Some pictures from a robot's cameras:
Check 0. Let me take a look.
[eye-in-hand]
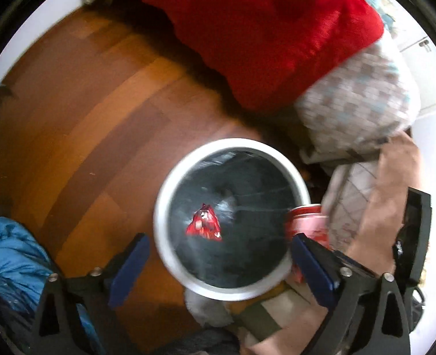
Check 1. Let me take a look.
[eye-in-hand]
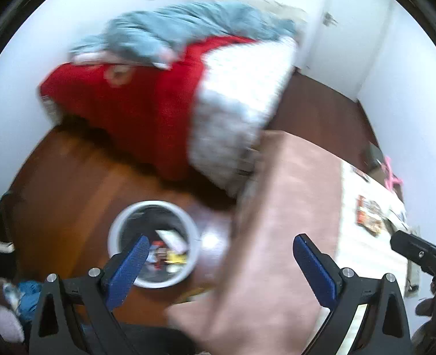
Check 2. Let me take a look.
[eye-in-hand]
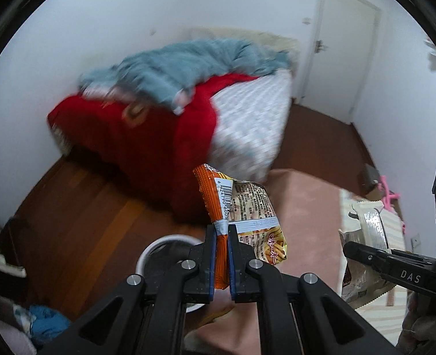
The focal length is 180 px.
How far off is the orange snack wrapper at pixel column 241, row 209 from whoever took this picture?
14.1 cm.

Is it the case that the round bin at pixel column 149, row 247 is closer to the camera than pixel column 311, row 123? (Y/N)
Y.

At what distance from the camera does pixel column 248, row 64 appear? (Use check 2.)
117.7 cm.

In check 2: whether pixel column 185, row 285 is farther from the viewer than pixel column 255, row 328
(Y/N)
N.

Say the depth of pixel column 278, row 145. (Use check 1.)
46.5 cm.

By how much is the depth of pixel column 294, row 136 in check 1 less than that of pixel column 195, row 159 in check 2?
14.7 cm.

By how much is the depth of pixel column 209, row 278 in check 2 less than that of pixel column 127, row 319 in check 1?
41.1 cm.

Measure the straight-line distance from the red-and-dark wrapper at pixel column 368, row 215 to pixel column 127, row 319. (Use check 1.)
91.3 cm.

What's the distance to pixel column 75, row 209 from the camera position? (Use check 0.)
41.0 cm.

